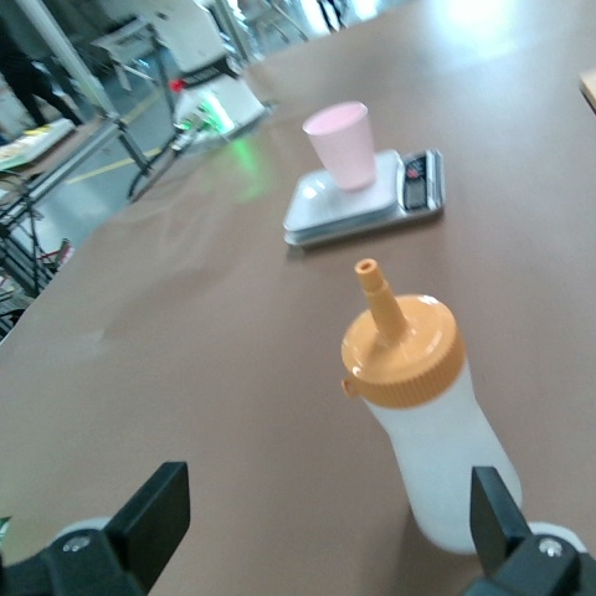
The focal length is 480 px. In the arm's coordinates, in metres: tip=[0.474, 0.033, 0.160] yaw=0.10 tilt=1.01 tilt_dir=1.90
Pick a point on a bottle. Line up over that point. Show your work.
Bottle: pixel (427, 427)
Going straight down, the gripper lands: below the picture
Offset right in the picture: about 0.027 m
Offset up in the picture: about 0.038 m
Picture right, in the arm's axes = (cos(yaw), sin(yaw)) = (cos(0.10), sin(0.10)) = (0.995, 0.100)
Picture up, in the arm's axes = (-sin(yaw), cos(yaw)) = (-0.100, 0.995)
Move = offset right * picture right + offset up * picture up = 0.027 * (0.995, 0.100) + 0.038 * (-0.100, 0.995) = (0.023, 0.041) m
Target = tip + move = (0.474, 0.033) + (0.023, 0.041) = (0.497, 0.074) m
Distance to move = sqrt(0.023^2 + 0.041^2) = 0.047 m
Lined up already (within 0.02 m)? 0.047 >= 0.02, so no
